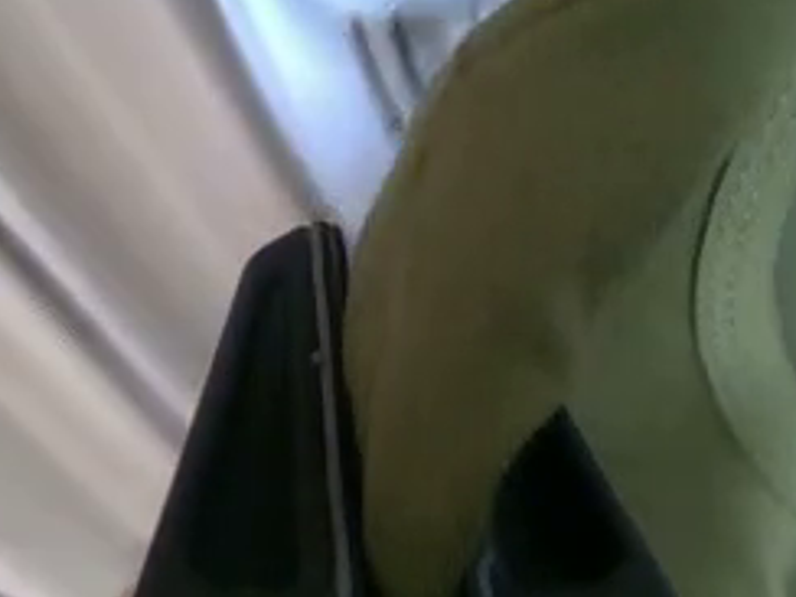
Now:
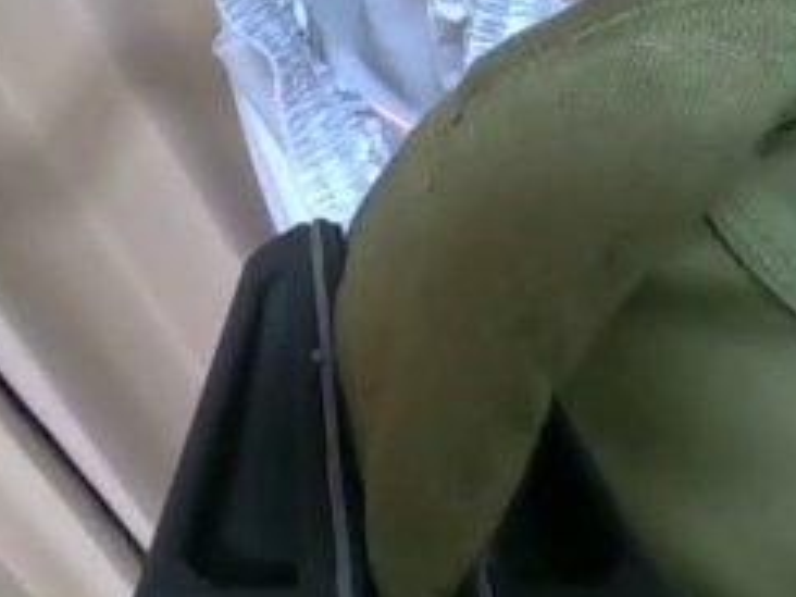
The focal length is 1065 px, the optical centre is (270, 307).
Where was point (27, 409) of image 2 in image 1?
out of view
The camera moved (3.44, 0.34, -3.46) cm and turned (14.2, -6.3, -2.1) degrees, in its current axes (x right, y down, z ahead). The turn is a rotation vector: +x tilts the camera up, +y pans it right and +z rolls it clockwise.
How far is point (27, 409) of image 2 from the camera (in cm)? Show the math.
Same point in image 1: out of view, so can't triangulate
Depth by eye ≈ 81.4 cm
